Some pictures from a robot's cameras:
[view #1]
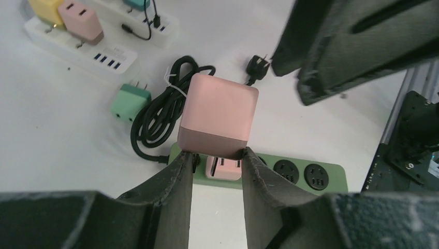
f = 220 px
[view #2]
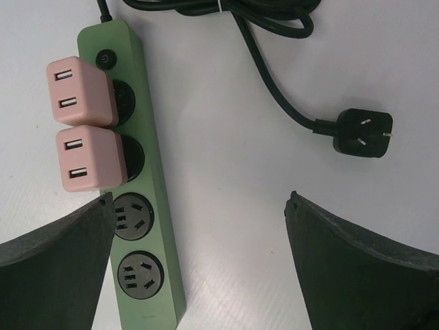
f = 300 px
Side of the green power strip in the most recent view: left.
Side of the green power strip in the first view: right.
